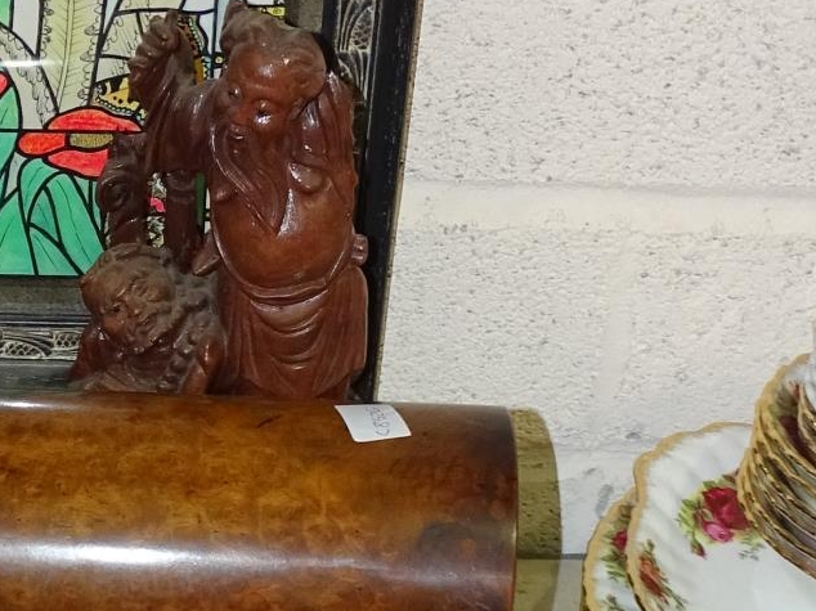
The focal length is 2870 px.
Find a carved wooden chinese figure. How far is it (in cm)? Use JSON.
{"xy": [282, 211], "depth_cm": 99.6}
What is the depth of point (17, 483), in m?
0.970
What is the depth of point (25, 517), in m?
0.964
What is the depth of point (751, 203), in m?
1.100
